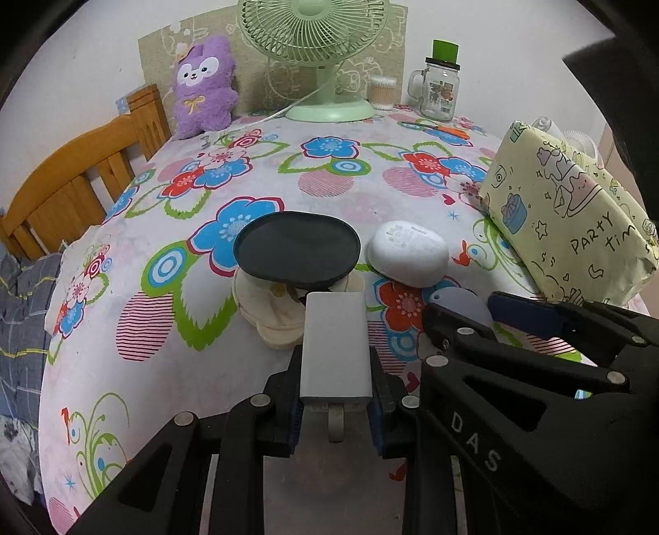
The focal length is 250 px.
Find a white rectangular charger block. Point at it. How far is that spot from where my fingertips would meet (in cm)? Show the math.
Where the fingertips would meet: pixel (332, 353), depth ≈ 13.1 cm
White rectangular charger block: pixel (335, 374), depth ≈ 8.6 cm
Forward = object depth − fingertip depth = 8.6 − 13.1 = -4.5 cm
Right of the fingertips ≈ 0.1 cm
Down from the fingertips ≈ -0.4 cm
Distance = √(forward² + right² + down²) = √((-4.5)² + 0.1² + (-0.4)²) = 4.5 cm
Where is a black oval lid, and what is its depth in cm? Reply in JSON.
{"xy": [300, 250], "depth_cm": 14.0}
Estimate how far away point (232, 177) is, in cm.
24.6
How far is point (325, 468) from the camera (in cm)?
9.4
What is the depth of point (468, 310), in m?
0.131
